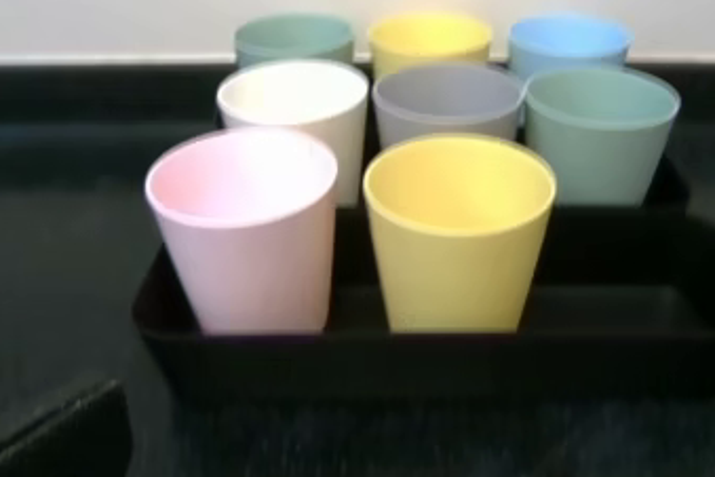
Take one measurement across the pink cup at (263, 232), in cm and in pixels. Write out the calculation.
Actual size ≈ 6.5 cm
Opposite edges: (161, 232), (334, 232)
Size in pixels = 334 − 161 = 173 px
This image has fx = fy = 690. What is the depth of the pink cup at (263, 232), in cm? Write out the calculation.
Distance from the camera = focal length × actual size ÷ size in pixels = 690 × 6.5 ÷ 173 = 25.9 cm
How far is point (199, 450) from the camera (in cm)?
26.9
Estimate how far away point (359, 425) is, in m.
0.28
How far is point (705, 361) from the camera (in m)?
0.27
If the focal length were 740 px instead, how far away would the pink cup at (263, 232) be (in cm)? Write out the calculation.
Distance from the camera = focal length × actual size ÷ size in pixels = 740 × 6.5 ÷ 173 = 27.8 cm
